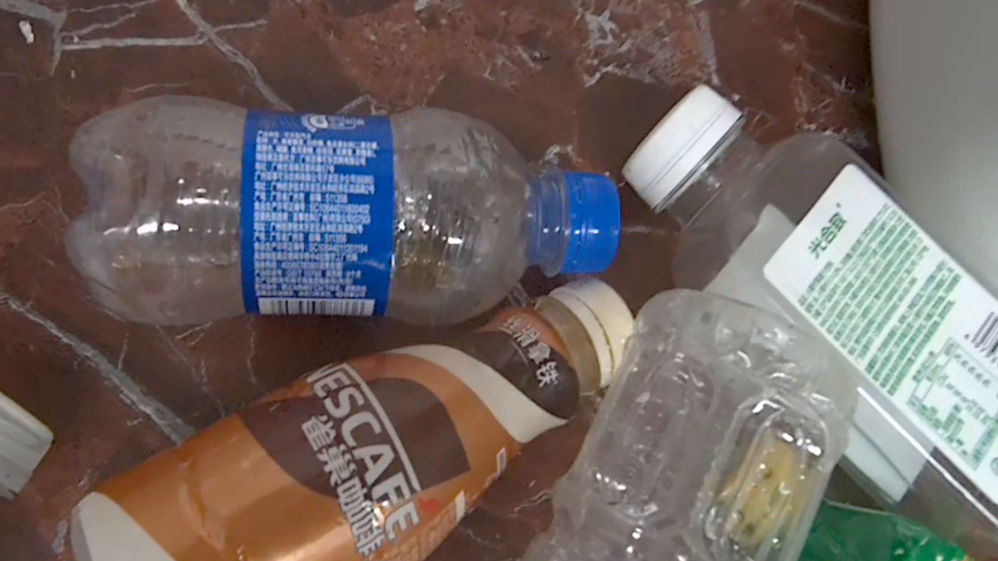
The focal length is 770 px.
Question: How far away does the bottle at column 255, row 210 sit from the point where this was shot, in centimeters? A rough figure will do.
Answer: 21 cm

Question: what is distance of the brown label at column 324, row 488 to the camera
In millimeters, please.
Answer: 187 mm

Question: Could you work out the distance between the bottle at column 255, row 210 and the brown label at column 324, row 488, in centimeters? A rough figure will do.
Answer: 7 cm

